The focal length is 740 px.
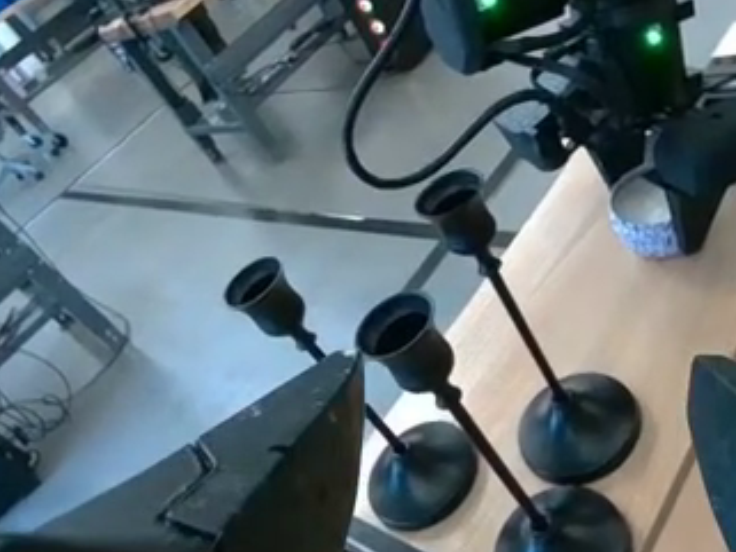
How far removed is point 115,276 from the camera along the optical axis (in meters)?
3.697

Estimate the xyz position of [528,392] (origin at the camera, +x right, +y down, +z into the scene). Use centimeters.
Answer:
(9.7, 7.0, 43.8)

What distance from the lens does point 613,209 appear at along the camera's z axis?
18.74 inches

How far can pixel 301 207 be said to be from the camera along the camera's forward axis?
3.220 meters

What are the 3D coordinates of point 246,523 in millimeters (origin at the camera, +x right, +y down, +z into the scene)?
(-10, 22, 66)

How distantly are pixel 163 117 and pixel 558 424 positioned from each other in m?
5.139

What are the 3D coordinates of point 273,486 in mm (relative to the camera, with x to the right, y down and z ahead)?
(-9, 20, 72)

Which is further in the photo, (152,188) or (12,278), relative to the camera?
(152,188)

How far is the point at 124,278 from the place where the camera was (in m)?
3.627

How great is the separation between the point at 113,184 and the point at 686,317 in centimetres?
471.1

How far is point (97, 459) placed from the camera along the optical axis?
8.574 ft

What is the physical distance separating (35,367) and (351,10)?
2170 millimetres

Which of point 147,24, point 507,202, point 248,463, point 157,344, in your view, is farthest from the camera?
point 147,24

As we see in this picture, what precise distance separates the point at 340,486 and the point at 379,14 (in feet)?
12.493

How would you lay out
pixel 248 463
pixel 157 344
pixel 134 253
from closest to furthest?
pixel 248 463, pixel 157 344, pixel 134 253

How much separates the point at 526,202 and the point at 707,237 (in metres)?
1.963

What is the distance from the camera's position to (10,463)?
2662mm

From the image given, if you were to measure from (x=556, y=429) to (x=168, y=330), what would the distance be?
279.0cm

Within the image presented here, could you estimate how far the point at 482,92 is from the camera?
3107mm

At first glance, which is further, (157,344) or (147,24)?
(147,24)

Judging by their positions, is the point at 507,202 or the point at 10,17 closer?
the point at 507,202

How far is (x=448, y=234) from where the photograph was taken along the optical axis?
308 millimetres

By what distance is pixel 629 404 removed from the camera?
38.4 centimetres
